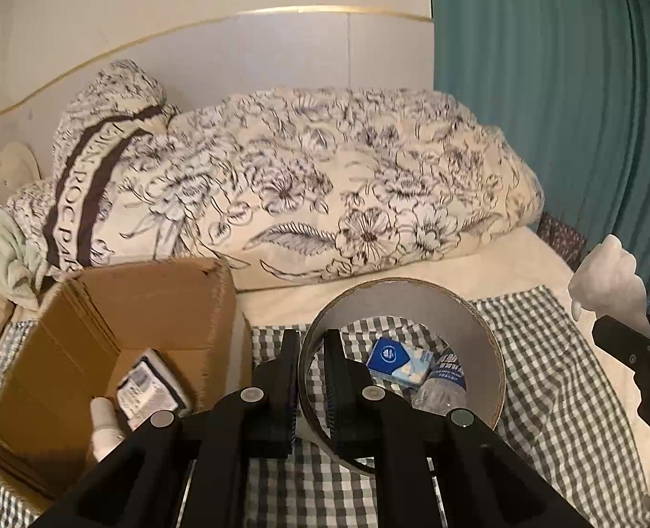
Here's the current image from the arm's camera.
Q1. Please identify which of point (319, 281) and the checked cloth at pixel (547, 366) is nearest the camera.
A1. checked cloth at pixel (547, 366)

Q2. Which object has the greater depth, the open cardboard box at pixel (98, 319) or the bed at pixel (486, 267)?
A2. bed

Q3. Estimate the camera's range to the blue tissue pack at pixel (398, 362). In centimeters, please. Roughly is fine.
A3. 32

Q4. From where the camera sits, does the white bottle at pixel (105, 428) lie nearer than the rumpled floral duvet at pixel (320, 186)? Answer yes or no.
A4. Yes

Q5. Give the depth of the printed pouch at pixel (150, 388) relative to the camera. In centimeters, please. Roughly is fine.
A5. 27

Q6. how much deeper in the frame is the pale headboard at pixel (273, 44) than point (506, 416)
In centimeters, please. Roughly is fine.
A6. 56

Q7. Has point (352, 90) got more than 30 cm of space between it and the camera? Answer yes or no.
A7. Yes

